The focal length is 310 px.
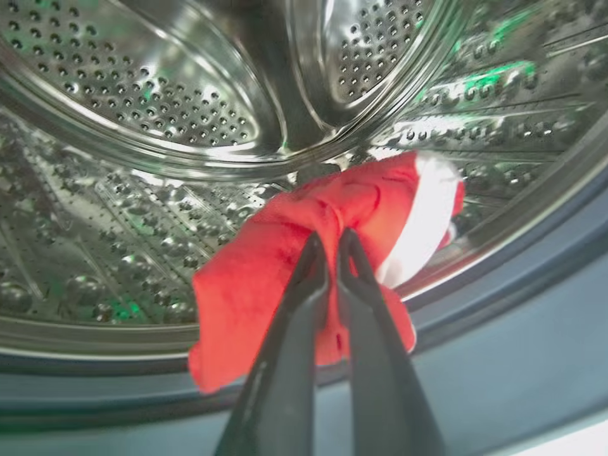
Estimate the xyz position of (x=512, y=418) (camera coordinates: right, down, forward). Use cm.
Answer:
(9.8, 9.0, 13.7)

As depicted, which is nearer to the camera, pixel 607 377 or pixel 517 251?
pixel 607 377

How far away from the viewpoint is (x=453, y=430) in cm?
14.6

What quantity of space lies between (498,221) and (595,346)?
0.297ft

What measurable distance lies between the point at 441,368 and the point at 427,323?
29 millimetres

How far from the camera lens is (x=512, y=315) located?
160mm

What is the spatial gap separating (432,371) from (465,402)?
22mm

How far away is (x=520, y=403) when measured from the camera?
138 millimetres

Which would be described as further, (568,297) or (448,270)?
(448,270)

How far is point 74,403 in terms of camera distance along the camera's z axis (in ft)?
0.461

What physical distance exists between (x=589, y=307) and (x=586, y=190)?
0.205 feet

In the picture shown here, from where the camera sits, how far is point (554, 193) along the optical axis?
0.168 meters

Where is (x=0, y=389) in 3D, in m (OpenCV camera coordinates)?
(-0.114, 0.061, 0.125)

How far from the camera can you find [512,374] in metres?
0.147

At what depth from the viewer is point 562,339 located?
0.138 m

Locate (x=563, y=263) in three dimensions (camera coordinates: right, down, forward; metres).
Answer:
(0.136, 0.019, 0.149)

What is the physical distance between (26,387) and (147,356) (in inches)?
2.02

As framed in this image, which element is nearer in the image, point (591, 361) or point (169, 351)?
point (591, 361)

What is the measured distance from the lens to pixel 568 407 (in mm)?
126

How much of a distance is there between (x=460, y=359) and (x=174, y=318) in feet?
0.559

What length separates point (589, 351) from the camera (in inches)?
5.03
